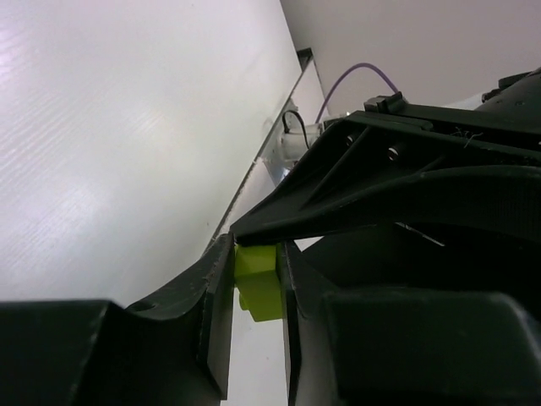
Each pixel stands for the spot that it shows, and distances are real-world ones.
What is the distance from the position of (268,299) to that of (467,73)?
818 mm

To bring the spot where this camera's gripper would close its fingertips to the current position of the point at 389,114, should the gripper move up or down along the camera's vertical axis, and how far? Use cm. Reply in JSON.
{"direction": "up", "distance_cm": 5.8}

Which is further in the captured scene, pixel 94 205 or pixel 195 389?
pixel 94 205

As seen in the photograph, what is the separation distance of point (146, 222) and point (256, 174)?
24.2cm

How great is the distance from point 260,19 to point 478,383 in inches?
26.56

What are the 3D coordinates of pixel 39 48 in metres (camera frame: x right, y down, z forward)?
(-0.186, -0.123, 0.261)

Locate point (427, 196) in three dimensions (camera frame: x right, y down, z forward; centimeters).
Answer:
(5.0, -0.2, 10.6)

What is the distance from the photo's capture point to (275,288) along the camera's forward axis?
14.0cm

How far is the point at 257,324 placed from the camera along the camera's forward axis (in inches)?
20.85

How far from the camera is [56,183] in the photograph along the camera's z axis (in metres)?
0.267

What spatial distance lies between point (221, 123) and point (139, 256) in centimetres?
23.0

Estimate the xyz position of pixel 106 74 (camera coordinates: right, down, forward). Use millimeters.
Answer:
(-160, -123, 313)

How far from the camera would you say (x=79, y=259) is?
0.920 ft

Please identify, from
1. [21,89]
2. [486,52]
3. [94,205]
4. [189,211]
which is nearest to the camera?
[21,89]

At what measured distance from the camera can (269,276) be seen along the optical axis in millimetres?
136

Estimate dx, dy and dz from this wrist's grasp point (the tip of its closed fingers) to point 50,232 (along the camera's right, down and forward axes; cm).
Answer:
(-17.1, 0.4, 11.2)

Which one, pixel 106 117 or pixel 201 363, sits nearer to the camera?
pixel 201 363

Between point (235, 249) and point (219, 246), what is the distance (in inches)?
0.71

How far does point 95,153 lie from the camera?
0.981 ft

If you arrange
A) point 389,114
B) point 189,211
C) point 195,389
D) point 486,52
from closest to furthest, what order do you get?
point 195,389
point 389,114
point 189,211
point 486,52

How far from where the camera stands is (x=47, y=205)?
260 millimetres

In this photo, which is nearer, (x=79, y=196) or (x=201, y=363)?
(x=201, y=363)

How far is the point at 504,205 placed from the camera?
9.0 cm

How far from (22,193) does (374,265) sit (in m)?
0.255

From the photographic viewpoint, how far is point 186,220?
1.319 feet

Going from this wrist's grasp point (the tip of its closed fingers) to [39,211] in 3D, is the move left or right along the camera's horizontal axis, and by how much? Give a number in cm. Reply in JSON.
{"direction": "left", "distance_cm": 17.5}

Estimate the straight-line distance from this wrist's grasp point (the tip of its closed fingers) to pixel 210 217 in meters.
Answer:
0.306
